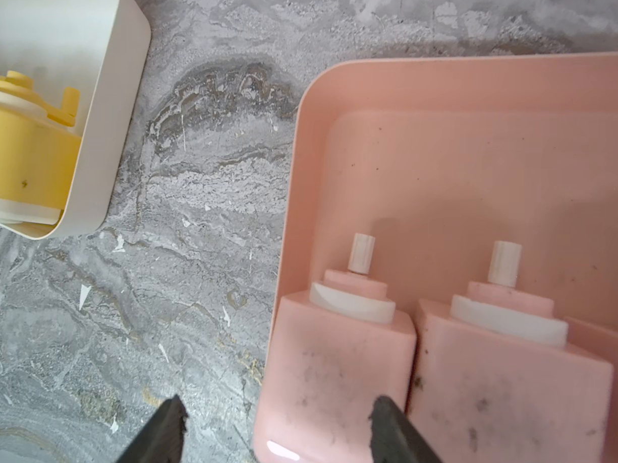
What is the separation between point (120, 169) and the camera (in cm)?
25.2

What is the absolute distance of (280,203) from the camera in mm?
220

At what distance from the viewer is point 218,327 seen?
0.223 metres

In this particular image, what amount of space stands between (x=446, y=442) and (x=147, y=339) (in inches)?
7.87

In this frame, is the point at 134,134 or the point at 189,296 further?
the point at 134,134

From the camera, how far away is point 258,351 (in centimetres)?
21.6

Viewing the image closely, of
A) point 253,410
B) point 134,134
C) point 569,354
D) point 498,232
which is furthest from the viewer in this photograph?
point 134,134

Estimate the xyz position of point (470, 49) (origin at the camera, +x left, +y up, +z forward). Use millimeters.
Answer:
(-91, 98, 202)

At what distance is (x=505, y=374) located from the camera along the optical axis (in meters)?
0.113

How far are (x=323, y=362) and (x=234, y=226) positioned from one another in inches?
4.92

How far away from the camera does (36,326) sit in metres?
0.260

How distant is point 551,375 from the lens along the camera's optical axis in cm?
11.1

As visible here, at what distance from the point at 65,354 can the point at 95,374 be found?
0.033 m

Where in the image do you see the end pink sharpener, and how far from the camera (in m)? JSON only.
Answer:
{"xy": [338, 361], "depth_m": 0.124}

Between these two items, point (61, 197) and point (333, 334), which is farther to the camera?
point (61, 197)

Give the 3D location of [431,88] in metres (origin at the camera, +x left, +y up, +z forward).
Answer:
(-0.063, 0.070, 0.182)

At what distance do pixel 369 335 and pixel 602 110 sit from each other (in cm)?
16.4

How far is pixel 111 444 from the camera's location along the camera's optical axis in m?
0.234
